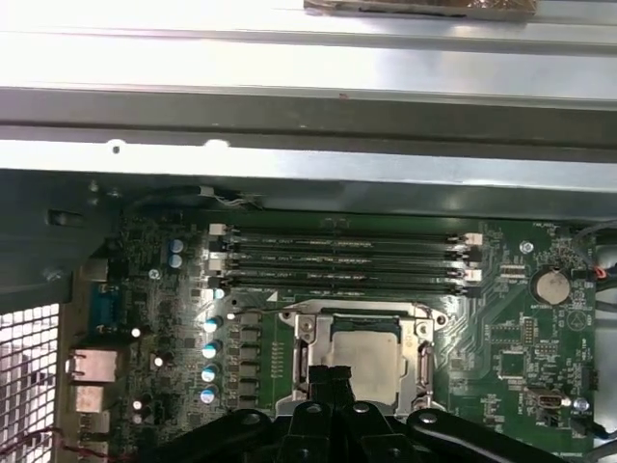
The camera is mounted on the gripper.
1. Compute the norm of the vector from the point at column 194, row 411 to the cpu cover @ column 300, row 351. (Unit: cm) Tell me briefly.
About 7.4 cm, straight-line.
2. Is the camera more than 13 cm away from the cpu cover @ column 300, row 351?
yes
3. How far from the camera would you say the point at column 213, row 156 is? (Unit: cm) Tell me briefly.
About 8.7 cm.
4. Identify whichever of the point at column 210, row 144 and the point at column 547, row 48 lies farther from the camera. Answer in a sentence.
The point at column 547, row 48 is the more distant one.
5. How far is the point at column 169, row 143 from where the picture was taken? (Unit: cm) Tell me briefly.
About 8.7 cm.
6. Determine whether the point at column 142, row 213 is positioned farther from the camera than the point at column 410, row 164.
yes
